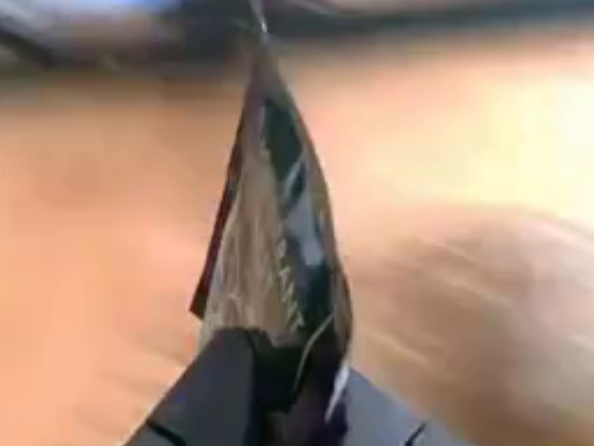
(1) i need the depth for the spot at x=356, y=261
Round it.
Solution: 17 inches
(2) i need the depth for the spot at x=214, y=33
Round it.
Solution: 25 inches
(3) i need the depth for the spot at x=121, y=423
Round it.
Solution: 14 inches
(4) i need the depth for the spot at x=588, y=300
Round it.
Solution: 13 inches
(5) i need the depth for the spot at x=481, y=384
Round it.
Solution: 14 inches
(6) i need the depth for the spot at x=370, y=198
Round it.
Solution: 19 inches
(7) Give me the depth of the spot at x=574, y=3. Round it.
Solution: 25 inches
